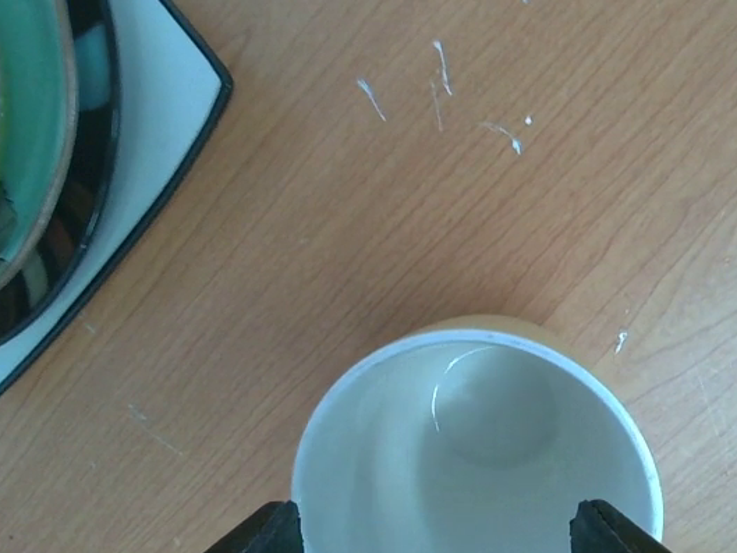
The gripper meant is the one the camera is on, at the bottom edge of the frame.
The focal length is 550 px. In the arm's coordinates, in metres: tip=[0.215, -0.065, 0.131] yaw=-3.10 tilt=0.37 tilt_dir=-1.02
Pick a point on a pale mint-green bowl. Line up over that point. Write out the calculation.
Pale mint-green bowl: at (32, 31)
Where the gripper would land: (492, 393)
Offset right in the picture ≈ -0.153 m
Offset up in the picture ≈ 0.130 m
Picture right, in the arm's axes = (cos(yaw), sin(yaw)) = (cos(-3.10), sin(-3.10)) = (-0.999, -0.042)
Picture up, in the arm's axes = (-sin(yaw), cos(yaw)) = (0.042, -0.999)
Move = offset right × picture right + offset up × picture up = -0.153 × (-0.999, -0.042) + 0.130 × (0.042, -0.999) = (0.158, -0.123) m
New position = tip + move = (0.215, -0.065) + (0.158, -0.123) = (0.373, -0.188) m
Length of the move = √(0.158² + (-0.123)²) = 0.200 m
Already lined up (within 0.02 m)? 0.200 ≥ 0.02, so no
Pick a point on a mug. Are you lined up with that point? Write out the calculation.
Mug: at (450, 456)
Where the gripper would land: (492, 393)
Offset right in the picture ≈ -0.015 m
Offset up in the picture ≈ -0.023 m
Picture right, in the arm's axes = (cos(yaw), sin(yaw)) = (cos(-3.10), sin(-3.10)) = (-0.999, -0.042)
Picture up, in the arm's axes = (-sin(yaw), cos(yaw)) = (0.042, -0.999)
Move = offset right × picture right + offset up × picture up = -0.015 × (-0.999, -0.042) + (-0.023) × (0.042, -0.999) = (0.014, 0.024) m
New position = tip + move = (0.215, -0.065) + (0.014, 0.024) = (0.229, -0.041) m
Length of the move = √(0.014² + 0.024²) = 0.028 m
Lined up (within 0.02 m)? 0.028 ≥ 0.02, so no
